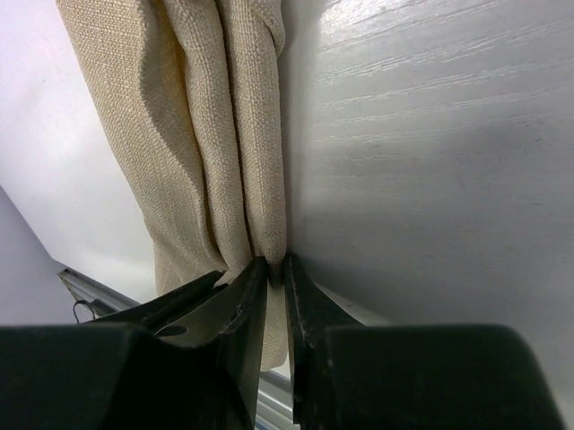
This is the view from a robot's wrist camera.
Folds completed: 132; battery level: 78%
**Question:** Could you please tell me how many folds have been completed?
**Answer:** 132 folds have been completed.

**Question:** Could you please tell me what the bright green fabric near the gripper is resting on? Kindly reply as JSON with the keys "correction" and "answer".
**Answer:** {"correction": "The fabric is beige, not bright green.", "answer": "It is resting on a pale, whitish surface."}

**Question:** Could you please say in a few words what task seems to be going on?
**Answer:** Handling or folding a cloth

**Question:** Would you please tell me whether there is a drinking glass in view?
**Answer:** No, there is no drinking glass in view.

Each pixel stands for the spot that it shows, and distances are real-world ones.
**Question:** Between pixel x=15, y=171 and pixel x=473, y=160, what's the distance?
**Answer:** approximately 51.5 centimetres

